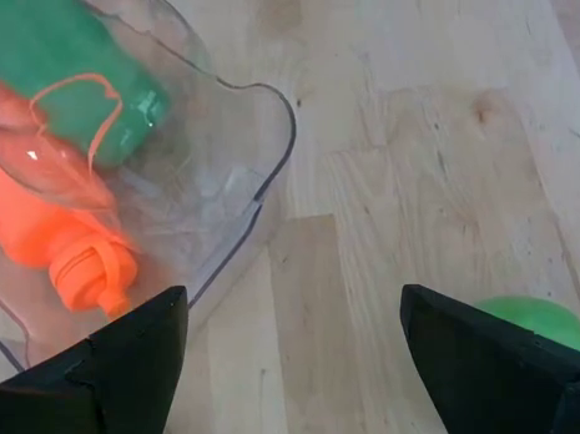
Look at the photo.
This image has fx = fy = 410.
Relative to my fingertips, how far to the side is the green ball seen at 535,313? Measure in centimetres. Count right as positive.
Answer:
12.1
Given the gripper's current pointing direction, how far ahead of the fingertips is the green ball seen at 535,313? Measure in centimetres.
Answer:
6.8
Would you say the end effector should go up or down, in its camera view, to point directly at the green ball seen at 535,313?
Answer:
down
